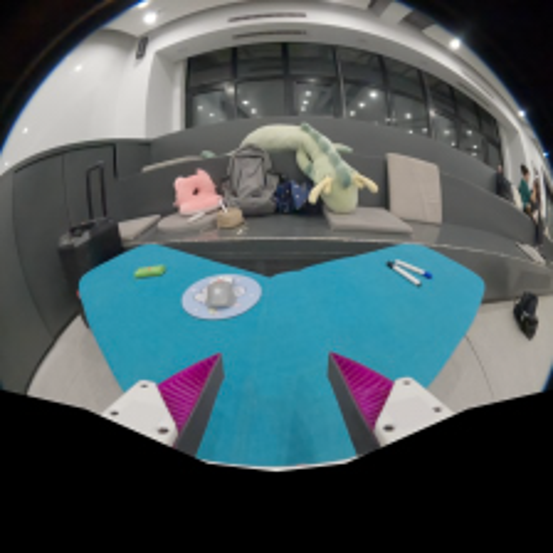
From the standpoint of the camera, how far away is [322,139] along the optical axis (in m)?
1.05

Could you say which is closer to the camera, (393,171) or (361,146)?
(393,171)

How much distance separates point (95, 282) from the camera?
23.12 inches

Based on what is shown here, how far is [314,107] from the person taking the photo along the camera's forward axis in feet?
7.07

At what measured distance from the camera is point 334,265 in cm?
66.2

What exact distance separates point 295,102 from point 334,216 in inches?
86.94

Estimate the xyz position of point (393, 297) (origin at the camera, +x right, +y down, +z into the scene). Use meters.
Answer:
(0.298, 0.055, 0.492)

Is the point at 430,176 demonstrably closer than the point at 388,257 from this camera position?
No

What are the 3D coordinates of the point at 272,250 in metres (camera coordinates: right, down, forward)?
(-0.017, -0.108, 0.922)

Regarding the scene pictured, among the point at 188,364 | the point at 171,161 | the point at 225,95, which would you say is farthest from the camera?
the point at 225,95

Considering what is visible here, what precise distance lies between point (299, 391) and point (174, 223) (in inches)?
44.75

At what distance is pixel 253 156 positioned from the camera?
3.815 ft

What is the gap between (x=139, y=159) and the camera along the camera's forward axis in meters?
1.53

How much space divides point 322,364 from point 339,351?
0.04 meters

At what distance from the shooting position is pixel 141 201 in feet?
4.53

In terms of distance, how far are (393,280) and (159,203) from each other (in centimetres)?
158.4

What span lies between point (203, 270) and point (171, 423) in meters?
0.63

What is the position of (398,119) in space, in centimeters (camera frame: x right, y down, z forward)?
(173.8, -222.3, 205.5)

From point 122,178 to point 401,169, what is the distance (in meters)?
2.11

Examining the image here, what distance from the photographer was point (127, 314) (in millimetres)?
447

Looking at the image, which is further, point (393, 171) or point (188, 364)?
point (393, 171)

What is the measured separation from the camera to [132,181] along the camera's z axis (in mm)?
1301

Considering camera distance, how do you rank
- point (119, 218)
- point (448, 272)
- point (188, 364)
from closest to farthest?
1. point (188, 364)
2. point (448, 272)
3. point (119, 218)
